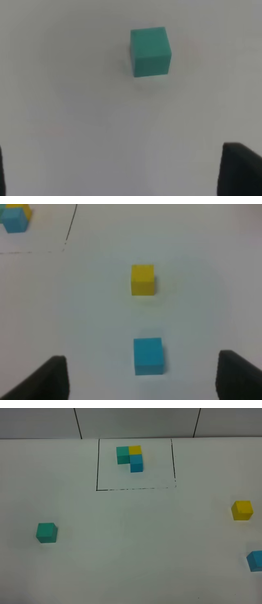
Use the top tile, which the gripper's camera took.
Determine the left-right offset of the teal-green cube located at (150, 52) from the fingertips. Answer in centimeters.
I'd say 4.7 cm right.
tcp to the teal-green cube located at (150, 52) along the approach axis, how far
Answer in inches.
10.1 in forward.
